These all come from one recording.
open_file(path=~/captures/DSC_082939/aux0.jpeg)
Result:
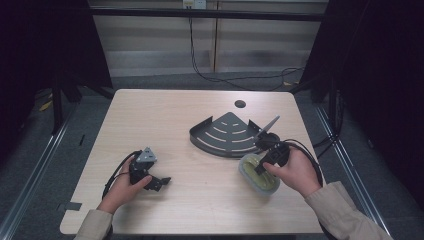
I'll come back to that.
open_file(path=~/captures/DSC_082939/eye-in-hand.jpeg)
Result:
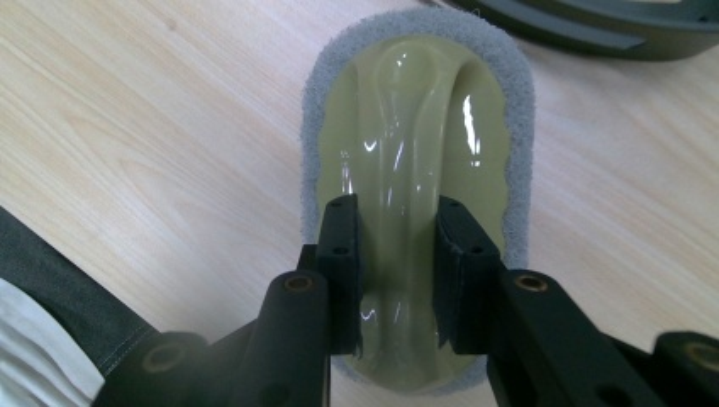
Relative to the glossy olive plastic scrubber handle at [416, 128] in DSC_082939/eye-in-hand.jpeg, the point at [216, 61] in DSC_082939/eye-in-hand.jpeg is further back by 10.4 centimetres.
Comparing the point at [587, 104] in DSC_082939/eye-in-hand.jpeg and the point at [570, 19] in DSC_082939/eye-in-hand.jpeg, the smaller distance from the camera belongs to the point at [570, 19] in DSC_082939/eye-in-hand.jpeg.
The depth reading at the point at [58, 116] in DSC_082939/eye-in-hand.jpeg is 21.5 centimetres.
